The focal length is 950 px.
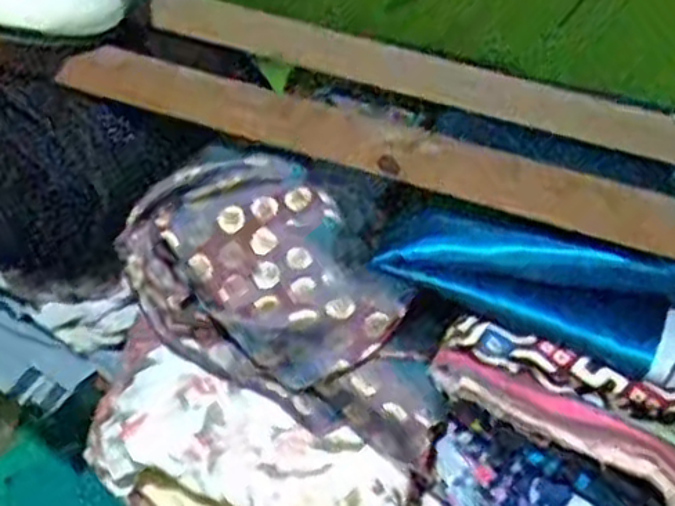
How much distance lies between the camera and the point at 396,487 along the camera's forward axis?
616 mm

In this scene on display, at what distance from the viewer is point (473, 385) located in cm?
58.5

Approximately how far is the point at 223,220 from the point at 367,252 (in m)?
0.092

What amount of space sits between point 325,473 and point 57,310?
0.240m

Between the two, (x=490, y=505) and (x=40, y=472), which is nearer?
(x=490, y=505)

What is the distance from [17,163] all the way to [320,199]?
221mm

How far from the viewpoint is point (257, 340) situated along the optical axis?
0.584 m

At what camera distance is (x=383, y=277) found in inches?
23.30

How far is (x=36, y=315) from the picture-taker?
70.6 centimetres

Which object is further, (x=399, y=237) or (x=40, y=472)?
(x=40, y=472)

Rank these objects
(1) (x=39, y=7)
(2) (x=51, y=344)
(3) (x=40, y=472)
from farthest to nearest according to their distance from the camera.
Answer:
(3) (x=40, y=472) → (2) (x=51, y=344) → (1) (x=39, y=7)

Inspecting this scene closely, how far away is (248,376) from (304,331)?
0.060m

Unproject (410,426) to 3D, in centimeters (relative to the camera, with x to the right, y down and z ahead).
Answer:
(4.4, 10.6, 58.3)

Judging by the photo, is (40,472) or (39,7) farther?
(40,472)

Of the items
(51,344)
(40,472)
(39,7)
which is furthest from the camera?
(40,472)

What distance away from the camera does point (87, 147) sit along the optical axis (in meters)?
0.635

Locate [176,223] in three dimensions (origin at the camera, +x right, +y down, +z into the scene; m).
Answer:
(-0.097, -0.018, 0.573)

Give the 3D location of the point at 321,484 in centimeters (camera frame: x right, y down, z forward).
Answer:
(-1.0, 14.4, 59.4)

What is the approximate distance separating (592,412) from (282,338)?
0.193m

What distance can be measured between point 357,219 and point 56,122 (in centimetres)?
21.4

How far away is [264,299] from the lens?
0.569m

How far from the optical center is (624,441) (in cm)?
57.0

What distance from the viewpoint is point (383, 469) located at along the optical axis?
0.615 m
